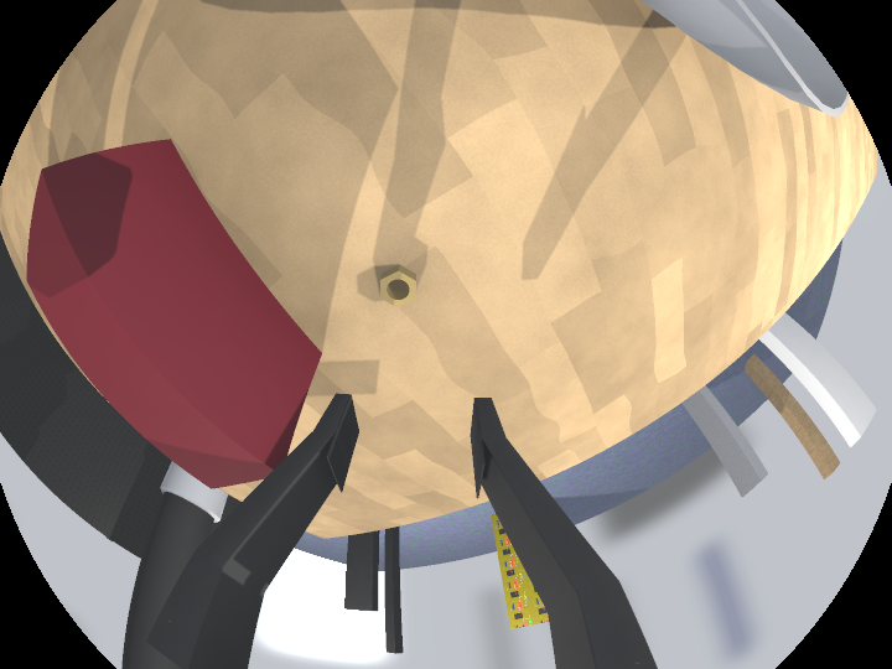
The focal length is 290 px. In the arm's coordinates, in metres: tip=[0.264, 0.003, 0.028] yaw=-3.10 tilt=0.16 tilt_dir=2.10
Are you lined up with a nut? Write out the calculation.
Nut: pixel (397, 295)
Going straight down, the gripper lands at: (413, 366)
Error right in the picture ≈ -0.004 m
Error up in the picture ≈ 0.038 m
Picture right, in the arm's axes = (cos(yaw), sin(yaw)) = (cos(-3.10), sin(-3.10)) = (-0.999, -0.042)
Picture up, in the arm's axes = (-sin(yaw), cos(yaw)) = (0.042, -0.999)
Move = error right × picture right + error up × picture up = -0.004 × (-0.999, -0.042) + 0.038 × (0.042, -0.999) = (0.006, -0.038) m
New position = tip + move = (0.264, 0.003) + (0.006, -0.038) = (0.270, -0.035) m
Length of the move = √(0.006² + (-0.038)²) = 0.038 m
Lined up (within 0.02 m)? 0.038 ≥ 0.02, so no
